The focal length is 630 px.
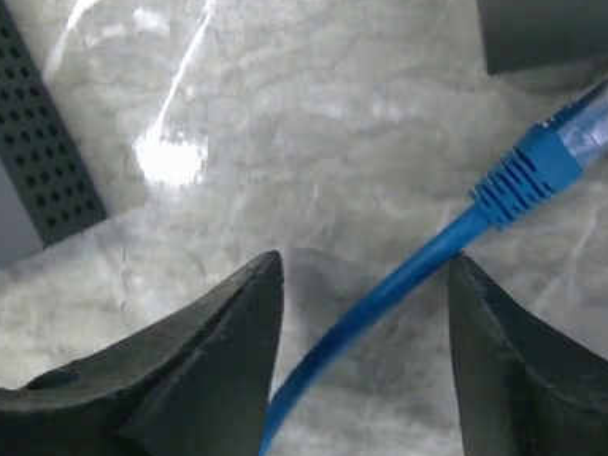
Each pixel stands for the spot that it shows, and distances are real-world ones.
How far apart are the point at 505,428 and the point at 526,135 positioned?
71 mm

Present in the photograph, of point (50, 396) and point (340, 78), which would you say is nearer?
point (50, 396)

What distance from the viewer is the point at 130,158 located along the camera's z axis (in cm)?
16.3

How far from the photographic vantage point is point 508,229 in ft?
0.472

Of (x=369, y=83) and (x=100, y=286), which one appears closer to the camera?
(x=369, y=83)

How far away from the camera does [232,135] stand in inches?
6.08

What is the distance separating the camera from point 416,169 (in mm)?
145

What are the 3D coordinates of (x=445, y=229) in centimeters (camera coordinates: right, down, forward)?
(3.3, 0.0, 14.2)

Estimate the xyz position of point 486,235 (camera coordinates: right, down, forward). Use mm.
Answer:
(44, 2, 146)

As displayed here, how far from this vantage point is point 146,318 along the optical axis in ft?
0.575

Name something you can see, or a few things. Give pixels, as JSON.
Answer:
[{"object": "blue cable", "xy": [413, 266]}]

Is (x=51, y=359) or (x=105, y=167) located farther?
(x=51, y=359)

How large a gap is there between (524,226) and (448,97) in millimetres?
35

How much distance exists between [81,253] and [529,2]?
12.8 cm

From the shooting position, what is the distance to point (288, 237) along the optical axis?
15.8cm

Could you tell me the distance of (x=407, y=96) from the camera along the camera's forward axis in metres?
0.141

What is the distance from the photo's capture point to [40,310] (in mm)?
183

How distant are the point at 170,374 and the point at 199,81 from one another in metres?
0.088
